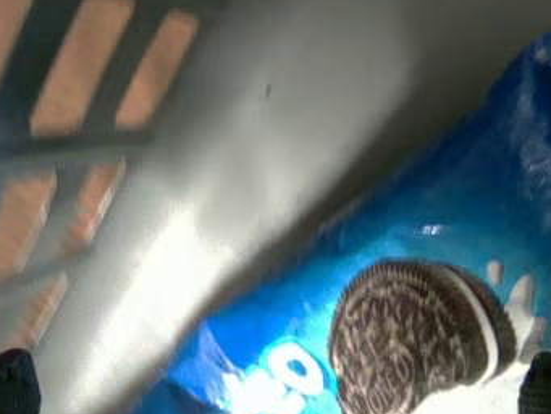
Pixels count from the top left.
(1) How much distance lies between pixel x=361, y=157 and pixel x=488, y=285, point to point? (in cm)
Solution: 4.1 centimeters
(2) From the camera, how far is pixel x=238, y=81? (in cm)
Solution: 12.9 centimeters
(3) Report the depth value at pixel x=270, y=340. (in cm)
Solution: 12.3 centimeters
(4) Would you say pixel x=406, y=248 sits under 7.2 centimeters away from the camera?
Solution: No
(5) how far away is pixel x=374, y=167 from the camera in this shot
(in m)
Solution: 0.126 meters
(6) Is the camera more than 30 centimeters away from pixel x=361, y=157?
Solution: No
